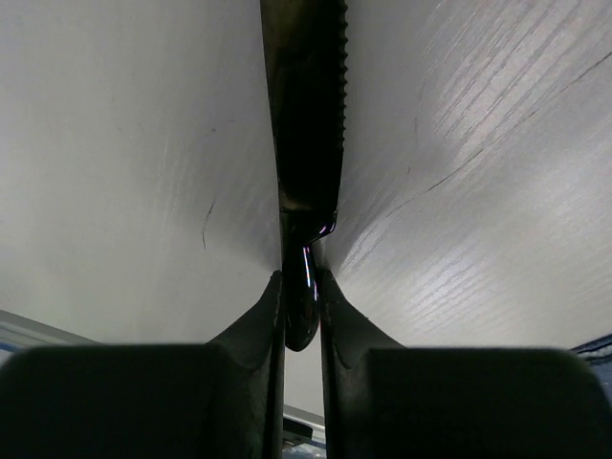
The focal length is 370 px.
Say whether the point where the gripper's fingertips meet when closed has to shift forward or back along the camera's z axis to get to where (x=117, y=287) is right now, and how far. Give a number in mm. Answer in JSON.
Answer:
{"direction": "forward", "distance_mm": 43}

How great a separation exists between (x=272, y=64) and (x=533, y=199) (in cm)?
7.8

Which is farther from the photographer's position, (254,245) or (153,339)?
(153,339)

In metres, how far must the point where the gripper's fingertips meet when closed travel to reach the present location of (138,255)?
0.076

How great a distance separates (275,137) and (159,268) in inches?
4.05

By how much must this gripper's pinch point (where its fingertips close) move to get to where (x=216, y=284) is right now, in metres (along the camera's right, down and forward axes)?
(-0.040, 0.006, 0.021)

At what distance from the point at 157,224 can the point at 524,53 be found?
0.419ft

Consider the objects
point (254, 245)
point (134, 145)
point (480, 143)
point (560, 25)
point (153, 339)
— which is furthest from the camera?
point (153, 339)

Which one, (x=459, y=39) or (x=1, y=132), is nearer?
(x=459, y=39)

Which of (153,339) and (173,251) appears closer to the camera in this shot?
(173,251)

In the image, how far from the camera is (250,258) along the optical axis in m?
0.150

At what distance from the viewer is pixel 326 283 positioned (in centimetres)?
12.6

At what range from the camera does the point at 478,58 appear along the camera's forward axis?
0.257 feet

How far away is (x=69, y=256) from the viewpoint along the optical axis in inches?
6.97

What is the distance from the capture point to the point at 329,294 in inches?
4.50

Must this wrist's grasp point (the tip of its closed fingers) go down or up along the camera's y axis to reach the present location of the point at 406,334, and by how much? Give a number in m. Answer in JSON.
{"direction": "down", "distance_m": 0.029}

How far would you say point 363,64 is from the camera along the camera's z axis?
84mm

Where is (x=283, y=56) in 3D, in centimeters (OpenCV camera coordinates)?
(-0.6, -3.8, 8.1)

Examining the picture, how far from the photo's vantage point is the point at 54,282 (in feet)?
0.668

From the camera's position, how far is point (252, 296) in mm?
173

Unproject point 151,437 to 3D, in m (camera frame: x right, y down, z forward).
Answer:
(-0.013, 0.016, 0.030)

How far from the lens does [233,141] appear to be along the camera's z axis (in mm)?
107

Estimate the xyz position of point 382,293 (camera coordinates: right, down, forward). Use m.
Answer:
(0.029, 0.024, 0.151)

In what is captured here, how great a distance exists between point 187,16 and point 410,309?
129 mm

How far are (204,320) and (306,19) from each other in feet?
0.547

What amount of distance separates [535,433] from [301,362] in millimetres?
202

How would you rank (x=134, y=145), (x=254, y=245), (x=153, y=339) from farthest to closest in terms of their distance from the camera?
(x=153, y=339), (x=254, y=245), (x=134, y=145)
